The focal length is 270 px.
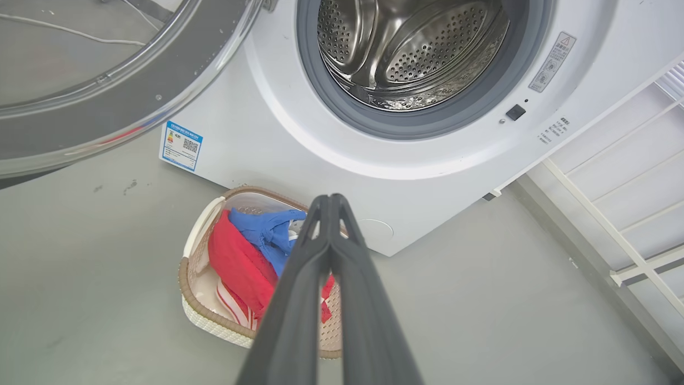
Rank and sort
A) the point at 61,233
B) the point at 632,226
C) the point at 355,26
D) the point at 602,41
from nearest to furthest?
the point at 602,41
the point at 61,233
the point at 355,26
the point at 632,226

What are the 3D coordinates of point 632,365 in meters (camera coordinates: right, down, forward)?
(1.249, 0.750, 1.105)

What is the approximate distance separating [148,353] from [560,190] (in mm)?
2119

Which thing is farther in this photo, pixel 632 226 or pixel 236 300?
pixel 632 226

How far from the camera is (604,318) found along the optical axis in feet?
4.021

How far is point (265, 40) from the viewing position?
395mm

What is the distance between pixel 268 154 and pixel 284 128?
74mm

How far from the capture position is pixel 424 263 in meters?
0.848

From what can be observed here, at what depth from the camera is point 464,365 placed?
27.40 inches

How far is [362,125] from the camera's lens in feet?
1.583

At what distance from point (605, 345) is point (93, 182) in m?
1.810

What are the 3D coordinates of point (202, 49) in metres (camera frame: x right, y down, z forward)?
(-0.129, -0.132, 0.245)

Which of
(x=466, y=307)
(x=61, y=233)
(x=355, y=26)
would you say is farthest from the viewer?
(x=466, y=307)

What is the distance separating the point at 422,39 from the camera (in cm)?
71.5

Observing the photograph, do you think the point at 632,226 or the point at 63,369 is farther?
the point at 632,226

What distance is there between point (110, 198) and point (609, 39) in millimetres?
831

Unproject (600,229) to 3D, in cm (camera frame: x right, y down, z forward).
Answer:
(155.2, 22.5, 159.1)

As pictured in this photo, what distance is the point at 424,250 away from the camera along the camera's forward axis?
0.884 meters

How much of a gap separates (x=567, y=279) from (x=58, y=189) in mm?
1816

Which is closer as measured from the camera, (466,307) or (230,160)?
(230,160)

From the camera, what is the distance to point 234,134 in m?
0.500

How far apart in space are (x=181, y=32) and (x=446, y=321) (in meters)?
0.838

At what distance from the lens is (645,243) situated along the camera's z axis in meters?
1.443
